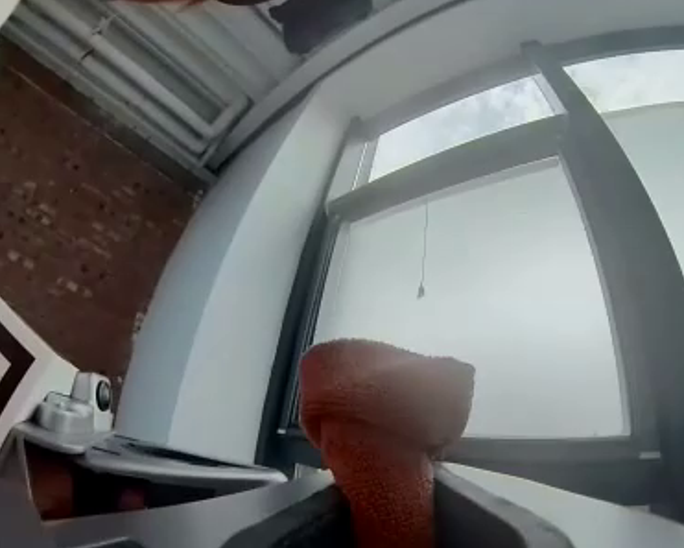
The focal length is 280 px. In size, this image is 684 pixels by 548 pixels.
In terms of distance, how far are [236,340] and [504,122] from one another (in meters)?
1.166

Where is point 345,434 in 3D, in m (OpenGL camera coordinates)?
(-0.001, -0.051, -0.080)

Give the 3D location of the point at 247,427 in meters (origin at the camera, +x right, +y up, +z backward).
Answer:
(-0.277, -0.410, -0.705)

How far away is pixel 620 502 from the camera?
19.4cm

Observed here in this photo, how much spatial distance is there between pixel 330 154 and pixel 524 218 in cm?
96.0

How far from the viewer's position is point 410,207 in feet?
3.164

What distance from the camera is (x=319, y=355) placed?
0.325ft

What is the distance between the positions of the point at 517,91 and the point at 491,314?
1028 millimetres

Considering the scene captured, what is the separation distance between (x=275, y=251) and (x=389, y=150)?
0.759 m

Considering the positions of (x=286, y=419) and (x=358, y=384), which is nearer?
(x=358, y=384)

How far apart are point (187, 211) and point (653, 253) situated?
2.385 metres

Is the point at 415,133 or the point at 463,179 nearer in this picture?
the point at 463,179

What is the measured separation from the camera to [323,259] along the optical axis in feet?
3.274

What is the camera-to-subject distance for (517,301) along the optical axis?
0.537 metres

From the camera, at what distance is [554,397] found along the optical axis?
0.383m

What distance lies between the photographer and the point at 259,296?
2.833 ft

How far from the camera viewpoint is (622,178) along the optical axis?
403 mm

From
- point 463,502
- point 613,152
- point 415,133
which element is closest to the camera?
point 463,502

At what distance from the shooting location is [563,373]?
39.3cm

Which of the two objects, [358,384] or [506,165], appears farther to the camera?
[506,165]

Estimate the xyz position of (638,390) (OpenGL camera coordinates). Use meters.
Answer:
(0.456, -0.165, -0.254)

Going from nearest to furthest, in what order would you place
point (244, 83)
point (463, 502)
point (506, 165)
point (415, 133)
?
1. point (463, 502)
2. point (506, 165)
3. point (415, 133)
4. point (244, 83)

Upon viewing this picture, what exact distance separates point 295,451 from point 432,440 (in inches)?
29.63
